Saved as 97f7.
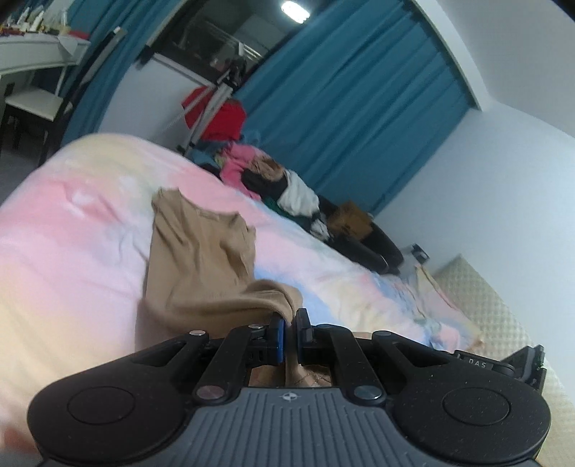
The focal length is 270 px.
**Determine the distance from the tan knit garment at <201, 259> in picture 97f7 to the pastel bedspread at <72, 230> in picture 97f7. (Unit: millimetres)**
261 millimeters.

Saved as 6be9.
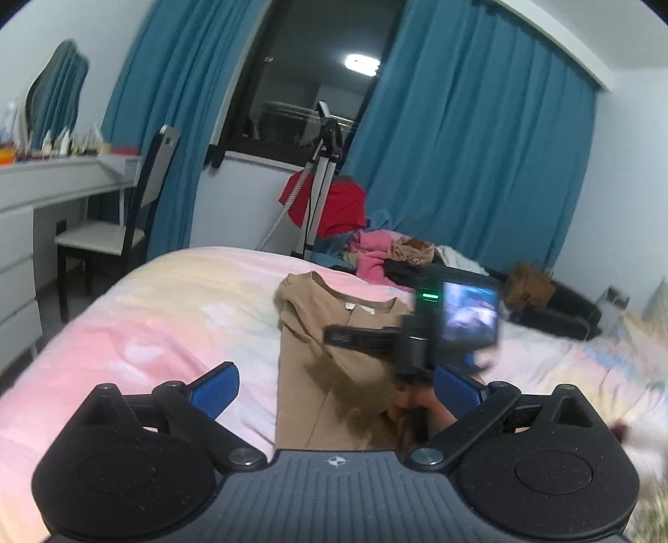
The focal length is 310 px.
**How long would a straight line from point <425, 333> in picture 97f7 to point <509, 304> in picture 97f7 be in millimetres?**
949 millimeters.

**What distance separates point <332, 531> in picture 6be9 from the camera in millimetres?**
41 millimeters.

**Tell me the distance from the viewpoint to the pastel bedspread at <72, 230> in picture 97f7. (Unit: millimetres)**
342 millimeters.

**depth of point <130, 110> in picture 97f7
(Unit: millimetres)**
1453 millimeters.

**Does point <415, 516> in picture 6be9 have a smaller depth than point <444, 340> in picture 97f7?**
Yes.

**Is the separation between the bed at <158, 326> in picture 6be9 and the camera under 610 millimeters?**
Yes.

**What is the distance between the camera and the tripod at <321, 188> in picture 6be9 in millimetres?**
1167 millimeters.

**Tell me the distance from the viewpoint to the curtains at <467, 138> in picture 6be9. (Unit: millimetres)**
1521 millimeters.

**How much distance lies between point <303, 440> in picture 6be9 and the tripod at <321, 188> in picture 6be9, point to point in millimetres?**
1051 millimeters.

